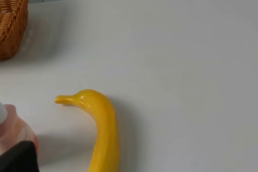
How far forward, along the gripper's axis, is the bottle seen at 4,127 from the tips of the jaws? -> About 201mm, forward only.
Does reaching the bottle seen at 4,127 mean moving the hand left or right? -> Left for the bottle seen at 4,127.
